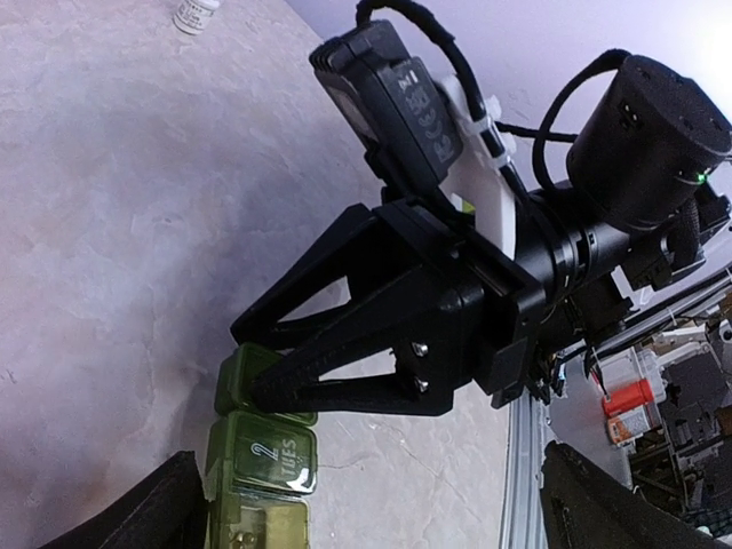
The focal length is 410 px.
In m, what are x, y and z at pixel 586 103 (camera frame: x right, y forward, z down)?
(0.340, 0.527, -0.267)

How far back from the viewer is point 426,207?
16.7 cm

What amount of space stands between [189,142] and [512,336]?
208 mm

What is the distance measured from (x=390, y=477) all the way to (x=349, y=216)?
14.6cm

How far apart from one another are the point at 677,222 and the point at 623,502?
0.174 m

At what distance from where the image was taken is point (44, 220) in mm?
131

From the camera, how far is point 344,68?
0.098 metres

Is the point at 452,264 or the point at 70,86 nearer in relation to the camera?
the point at 452,264

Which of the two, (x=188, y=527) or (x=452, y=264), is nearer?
(x=188, y=527)

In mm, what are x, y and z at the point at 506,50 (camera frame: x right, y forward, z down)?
(211, 525, -340)

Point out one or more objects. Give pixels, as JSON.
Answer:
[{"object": "white bottle", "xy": [195, 14]}]

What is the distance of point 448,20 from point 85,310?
0.610m

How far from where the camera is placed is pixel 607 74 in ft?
1.601

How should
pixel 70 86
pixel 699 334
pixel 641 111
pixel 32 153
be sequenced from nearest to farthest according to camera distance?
pixel 641 111
pixel 32 153
pixel 70 86
pixel 699 334

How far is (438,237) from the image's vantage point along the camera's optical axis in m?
0.152

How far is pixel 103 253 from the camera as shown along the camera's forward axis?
148 mm

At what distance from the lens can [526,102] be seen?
55.6 cm

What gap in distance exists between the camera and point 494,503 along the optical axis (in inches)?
10.63
